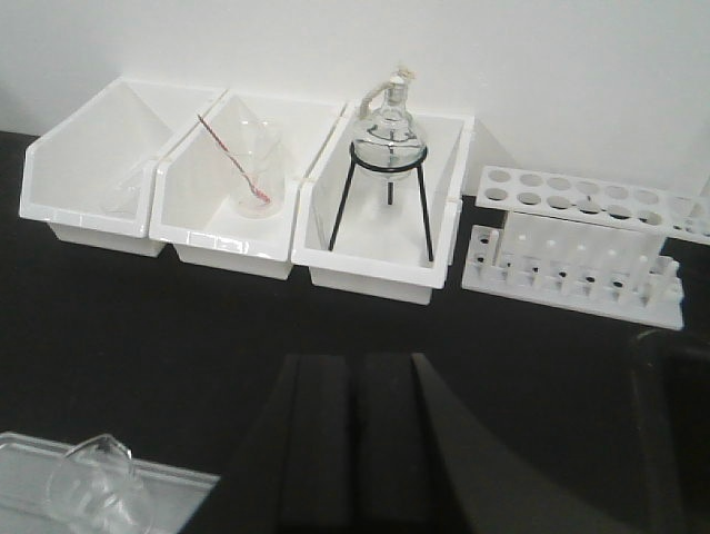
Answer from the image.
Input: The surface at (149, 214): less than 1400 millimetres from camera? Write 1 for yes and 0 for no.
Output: 1
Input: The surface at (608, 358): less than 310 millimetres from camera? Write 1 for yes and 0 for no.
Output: 0
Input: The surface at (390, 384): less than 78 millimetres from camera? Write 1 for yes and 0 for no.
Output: 0
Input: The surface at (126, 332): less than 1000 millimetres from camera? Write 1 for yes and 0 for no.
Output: 1
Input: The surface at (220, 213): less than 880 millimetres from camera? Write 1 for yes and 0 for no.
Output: 1
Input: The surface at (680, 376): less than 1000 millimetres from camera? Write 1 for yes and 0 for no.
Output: 1
